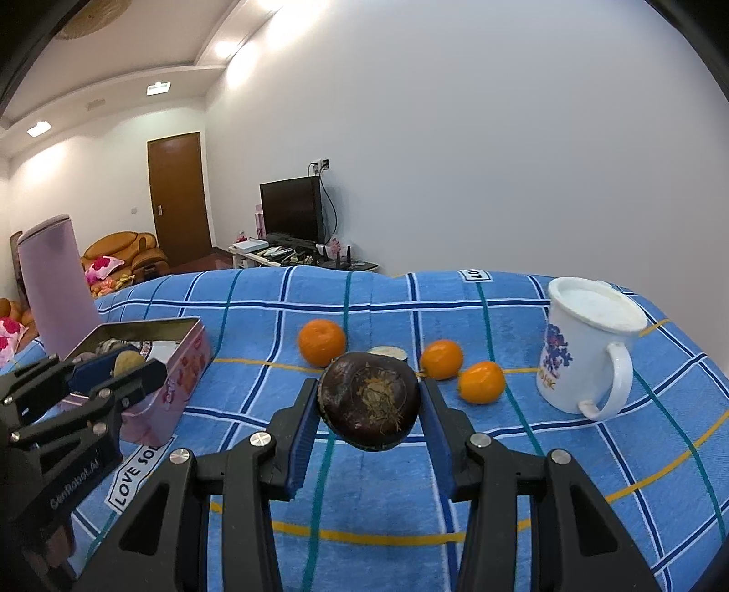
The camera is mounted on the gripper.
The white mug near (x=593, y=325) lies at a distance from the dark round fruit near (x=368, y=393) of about 17.0 cm.
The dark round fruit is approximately 4.0 cm in width.
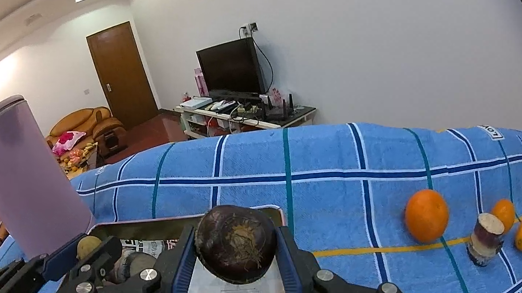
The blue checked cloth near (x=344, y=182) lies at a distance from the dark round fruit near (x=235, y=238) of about 14.7 cm.
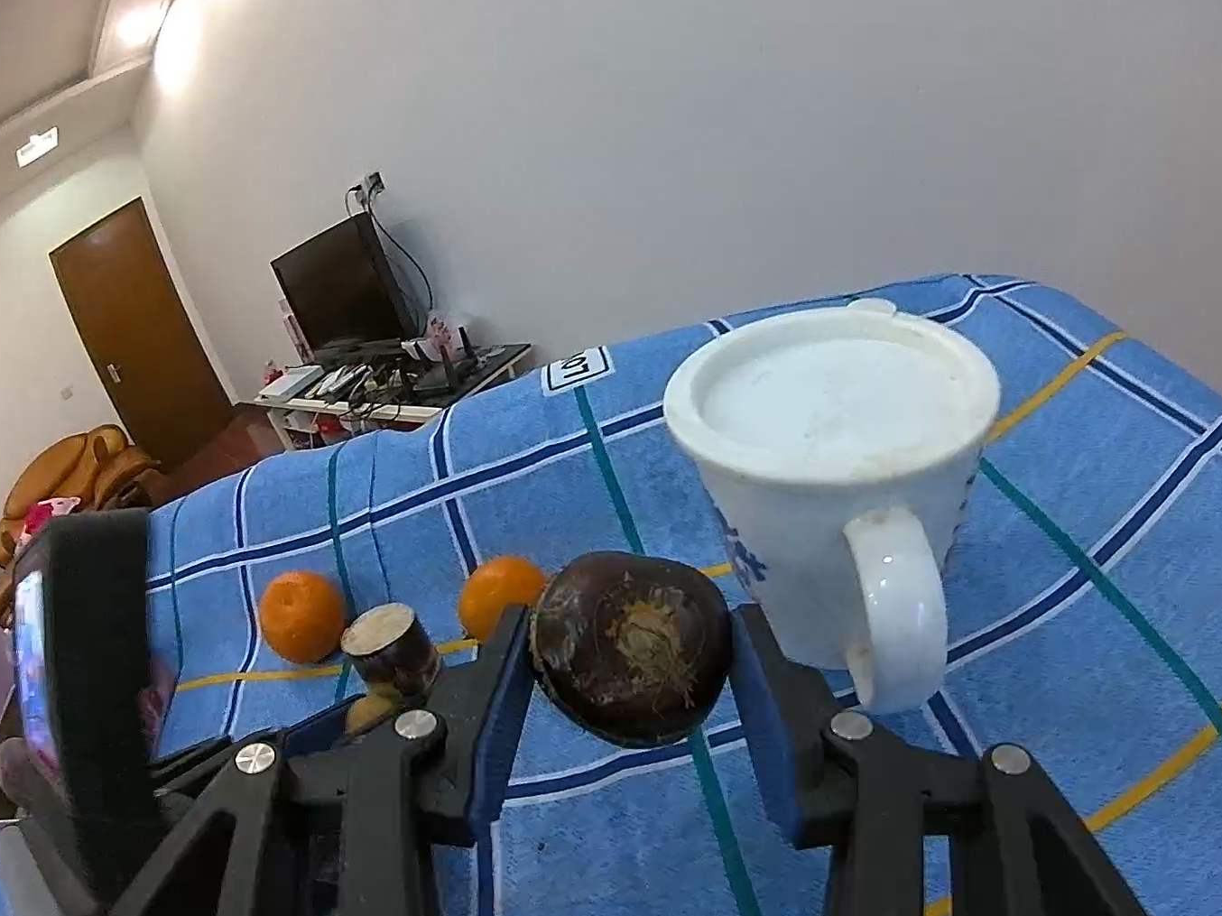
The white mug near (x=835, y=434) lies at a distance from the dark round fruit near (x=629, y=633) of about 7.4 cm.
